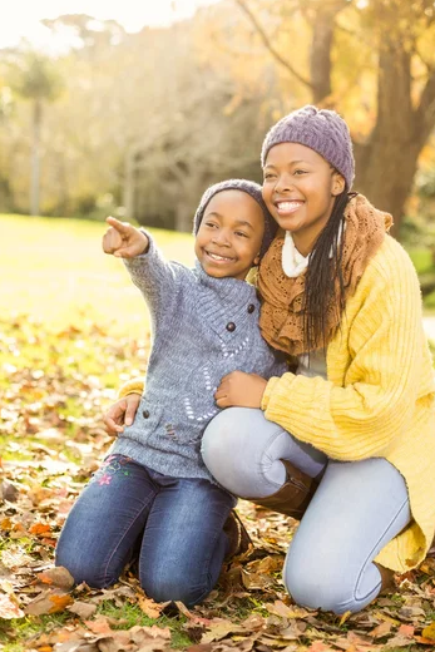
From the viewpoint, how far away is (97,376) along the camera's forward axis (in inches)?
271

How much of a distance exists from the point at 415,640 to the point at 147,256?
151cm

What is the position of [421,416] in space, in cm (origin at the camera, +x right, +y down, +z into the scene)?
(74, 33, 321)

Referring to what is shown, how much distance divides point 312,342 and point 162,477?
730mm

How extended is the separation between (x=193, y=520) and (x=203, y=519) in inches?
1.6

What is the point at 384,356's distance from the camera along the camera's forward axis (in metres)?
2.95

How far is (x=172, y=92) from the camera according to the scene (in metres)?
30.3

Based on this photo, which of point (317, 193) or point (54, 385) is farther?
point (54, 385)

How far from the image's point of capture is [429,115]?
351 inches

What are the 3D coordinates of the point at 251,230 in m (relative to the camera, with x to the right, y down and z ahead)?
(0.12, -0.35, 3.25)

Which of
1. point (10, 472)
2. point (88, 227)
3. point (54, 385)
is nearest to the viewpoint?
point (10, 472)

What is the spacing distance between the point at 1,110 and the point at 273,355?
3324 cm

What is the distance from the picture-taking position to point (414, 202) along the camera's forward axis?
20.4 meters

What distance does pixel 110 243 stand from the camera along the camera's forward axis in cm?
294

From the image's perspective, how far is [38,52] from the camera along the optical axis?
28821 mm

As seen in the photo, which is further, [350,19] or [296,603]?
[350,19]

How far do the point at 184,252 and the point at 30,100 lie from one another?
1393 centimetres

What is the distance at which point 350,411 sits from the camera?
293 centimetres

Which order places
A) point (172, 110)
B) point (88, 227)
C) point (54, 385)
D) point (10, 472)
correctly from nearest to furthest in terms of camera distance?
1. point (10, 472)
2. point (54, 385)
3. point (88, 227)
4. point (172, 110)

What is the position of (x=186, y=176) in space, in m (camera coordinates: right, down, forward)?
(-1.17, -5.60, 33.15)

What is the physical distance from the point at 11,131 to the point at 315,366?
3121cm

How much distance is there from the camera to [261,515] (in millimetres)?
4160

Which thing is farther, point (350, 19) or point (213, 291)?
point (350, 19)
